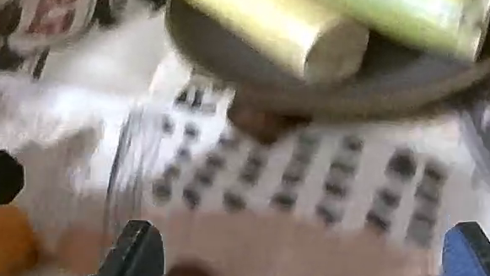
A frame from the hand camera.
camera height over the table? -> Around 158 millimeters
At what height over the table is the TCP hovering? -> Around 44 millimeters
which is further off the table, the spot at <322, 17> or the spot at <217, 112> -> The spot at <322, 17>
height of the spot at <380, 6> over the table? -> Around 32 millimeters
